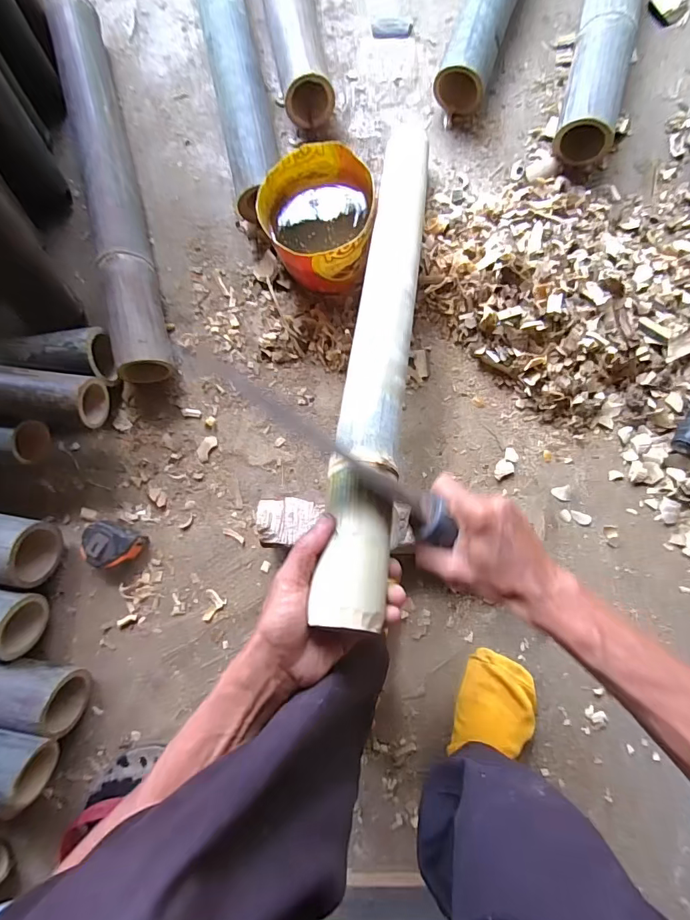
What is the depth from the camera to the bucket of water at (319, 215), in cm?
58.4
